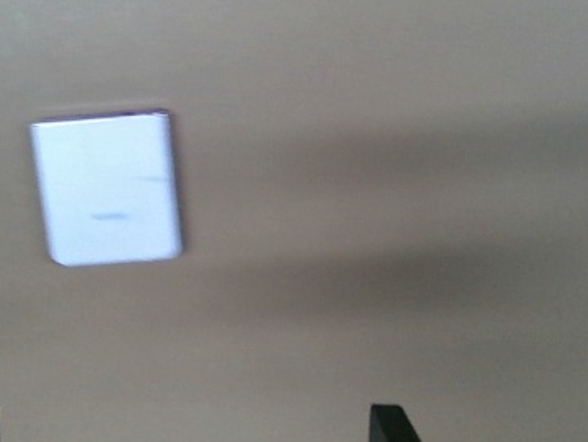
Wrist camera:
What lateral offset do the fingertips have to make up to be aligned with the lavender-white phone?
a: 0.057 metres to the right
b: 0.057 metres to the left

b

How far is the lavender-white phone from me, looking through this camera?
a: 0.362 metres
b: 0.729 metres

a

